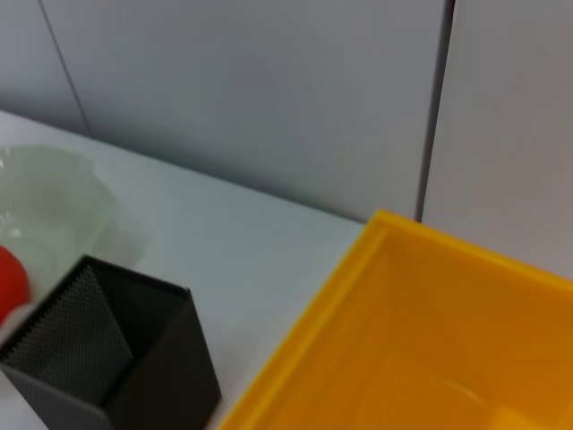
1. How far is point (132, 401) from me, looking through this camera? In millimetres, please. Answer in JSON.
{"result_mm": 264}
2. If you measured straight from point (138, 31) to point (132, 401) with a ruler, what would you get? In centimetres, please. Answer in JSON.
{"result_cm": 35.3}
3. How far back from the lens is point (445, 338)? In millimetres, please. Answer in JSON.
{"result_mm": 357}
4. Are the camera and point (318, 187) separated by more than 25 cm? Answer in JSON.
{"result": true}
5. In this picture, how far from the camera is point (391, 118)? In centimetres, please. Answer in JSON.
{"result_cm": 41.9}
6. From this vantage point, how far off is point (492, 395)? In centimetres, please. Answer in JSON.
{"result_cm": 35.5}
